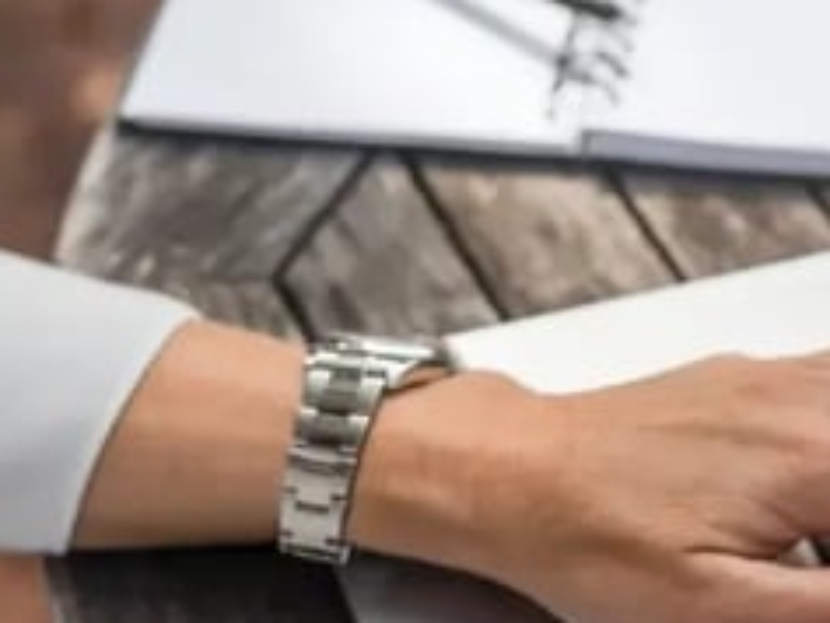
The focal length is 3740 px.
Input: Depth estimate for the wristwatch located at (341, 432), please.
Output: 42.0 in.
Input: Depth reading at the surface at (474, 383)?
Output: 42.4 in.
Input: Depth to the surface at (460, 425), please.
Output: 41.8 in.
